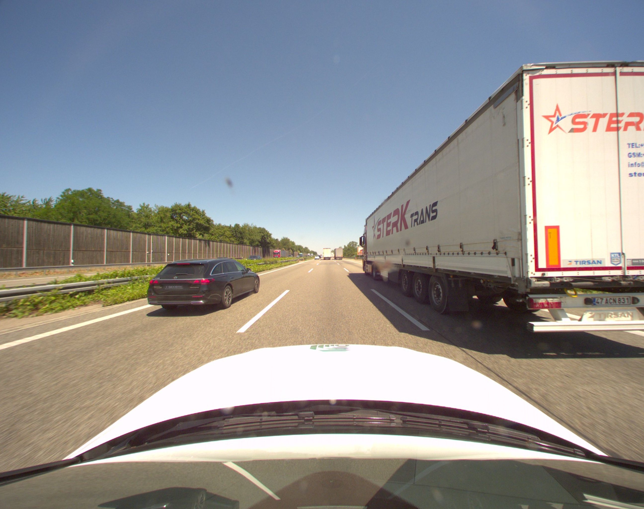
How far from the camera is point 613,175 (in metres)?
2.51

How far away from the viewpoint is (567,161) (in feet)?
8.76

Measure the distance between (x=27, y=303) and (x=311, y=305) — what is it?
26.3 ft

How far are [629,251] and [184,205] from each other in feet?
198

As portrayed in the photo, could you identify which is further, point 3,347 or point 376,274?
point 376,274

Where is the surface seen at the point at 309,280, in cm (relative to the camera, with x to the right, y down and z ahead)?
(-103, 166, 1480)

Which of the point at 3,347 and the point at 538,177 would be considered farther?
the point at 3,347

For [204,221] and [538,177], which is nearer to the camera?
[538,177]

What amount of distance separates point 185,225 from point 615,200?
211ft

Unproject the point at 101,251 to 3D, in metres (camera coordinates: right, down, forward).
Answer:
(-28.38, -0.18, 30.34)

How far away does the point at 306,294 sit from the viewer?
9.42m

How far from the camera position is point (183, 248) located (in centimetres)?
4621

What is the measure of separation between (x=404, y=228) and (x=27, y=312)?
11.3 metres

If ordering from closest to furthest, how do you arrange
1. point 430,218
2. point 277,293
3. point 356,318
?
point 356,318
point 430,218
point 277,293

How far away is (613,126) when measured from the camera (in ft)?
7.64

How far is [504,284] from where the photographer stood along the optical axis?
15.0 ft

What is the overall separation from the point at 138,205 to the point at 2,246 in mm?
22671

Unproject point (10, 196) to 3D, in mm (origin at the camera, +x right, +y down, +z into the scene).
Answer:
(-54121, -9528, 41217)

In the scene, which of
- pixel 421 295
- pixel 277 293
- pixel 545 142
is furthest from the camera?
pixel 277 293

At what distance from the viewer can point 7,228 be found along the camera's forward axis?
21.5 m

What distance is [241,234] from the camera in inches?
3066

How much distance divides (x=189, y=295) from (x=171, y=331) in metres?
0.79

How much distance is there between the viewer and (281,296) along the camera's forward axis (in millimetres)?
9106
